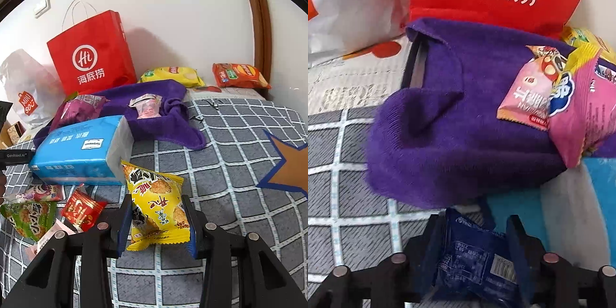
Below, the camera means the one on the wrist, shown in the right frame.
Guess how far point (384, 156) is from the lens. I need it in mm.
107 mm
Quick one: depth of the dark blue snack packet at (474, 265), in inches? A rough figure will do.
4 in
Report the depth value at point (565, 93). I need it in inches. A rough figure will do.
5 in
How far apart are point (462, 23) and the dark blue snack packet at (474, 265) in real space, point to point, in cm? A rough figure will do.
26 cm
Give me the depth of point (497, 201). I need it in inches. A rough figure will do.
5 in
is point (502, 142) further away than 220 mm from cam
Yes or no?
no
